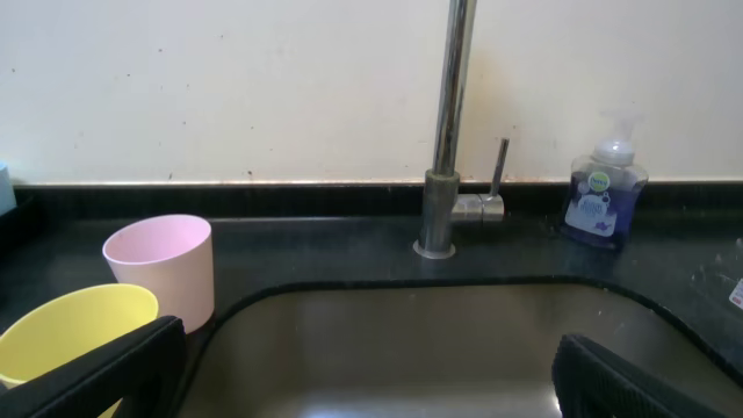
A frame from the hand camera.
Operator: Is more or less of the soap bottle @ (607, 179) found on the photo's right half than on its left half?
Robot: more
Operator: If pixel size alone were used to judge real size, would that method overestimate or underestimate the yellow cup @ (91, 315) relative to the tap?
Robot: overestimate
Operator: If the yellow cup @ (91, 315) slid into the tap, which way would the tap get knocked from the camera's view, right or left?
Robot: right
Operator: Lowering the maximum range of a depth filter until one of the tap or the yellow cup @ (91, 315) is dropped, which goes first?
Robot: the tap
Operator: To measure how far the soap bottle @ (607, 179) is from the gripper, holding the tape's zero end at the soap bottle @ (607, 179), which way would the tape run as seen from the camera, right or left?
Robot: left
Operator: With pixel x increasing to the right, is the yellow cup @ (91, 315)'s x-coordinate minus the image centre's x negative or positive?
Robot: negative
